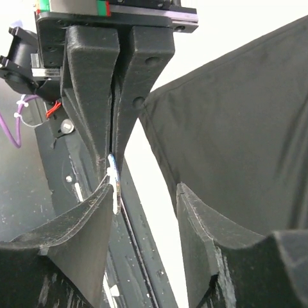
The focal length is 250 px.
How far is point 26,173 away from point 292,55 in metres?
0.515

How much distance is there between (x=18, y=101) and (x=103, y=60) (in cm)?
51.2

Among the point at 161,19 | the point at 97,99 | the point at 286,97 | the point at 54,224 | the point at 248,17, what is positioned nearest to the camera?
the point at 54,224

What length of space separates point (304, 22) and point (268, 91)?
0.122m

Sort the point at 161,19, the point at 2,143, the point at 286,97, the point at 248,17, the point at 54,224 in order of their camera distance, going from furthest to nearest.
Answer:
1. the point at 2,143
2. the point at 248,17
3. the point at 286,97
4. the point at 161,19
5. the point at 54,224

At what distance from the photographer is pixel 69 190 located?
1.501 ft

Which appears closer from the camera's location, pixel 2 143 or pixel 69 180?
pixel 69 180

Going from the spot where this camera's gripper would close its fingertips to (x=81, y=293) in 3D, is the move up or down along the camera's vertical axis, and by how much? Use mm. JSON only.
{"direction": "down", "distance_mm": 25}

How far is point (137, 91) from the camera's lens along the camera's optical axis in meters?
0.143

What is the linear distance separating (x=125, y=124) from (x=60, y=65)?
5.1 centimetres

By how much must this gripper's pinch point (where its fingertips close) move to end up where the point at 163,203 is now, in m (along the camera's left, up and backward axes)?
(-0.020, -0.058, -0.248)

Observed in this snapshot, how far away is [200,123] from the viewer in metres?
0.401

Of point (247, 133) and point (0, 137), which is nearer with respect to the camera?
point (247, 133)

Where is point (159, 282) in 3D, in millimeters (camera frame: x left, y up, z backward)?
(-9, -193, -375)

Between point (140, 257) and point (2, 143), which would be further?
point (2, 143)

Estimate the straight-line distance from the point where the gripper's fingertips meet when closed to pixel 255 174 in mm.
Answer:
260

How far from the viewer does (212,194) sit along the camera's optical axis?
1.226ft

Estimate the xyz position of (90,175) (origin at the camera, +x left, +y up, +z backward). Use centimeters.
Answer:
(11.3, -3.8, -45.0)

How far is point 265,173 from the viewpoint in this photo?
356 millimetres

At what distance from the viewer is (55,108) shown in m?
0.494

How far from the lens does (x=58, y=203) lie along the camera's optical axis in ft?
1.505

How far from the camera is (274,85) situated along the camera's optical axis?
1.233ft

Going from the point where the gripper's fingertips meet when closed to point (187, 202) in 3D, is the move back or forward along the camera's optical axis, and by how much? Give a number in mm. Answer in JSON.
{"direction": "back", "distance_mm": 41}

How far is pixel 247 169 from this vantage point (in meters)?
0.364

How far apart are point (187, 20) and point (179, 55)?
0.328m

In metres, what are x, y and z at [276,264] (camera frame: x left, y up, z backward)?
(-0.017, -0.015, -0.034)

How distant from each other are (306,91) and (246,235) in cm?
36.3
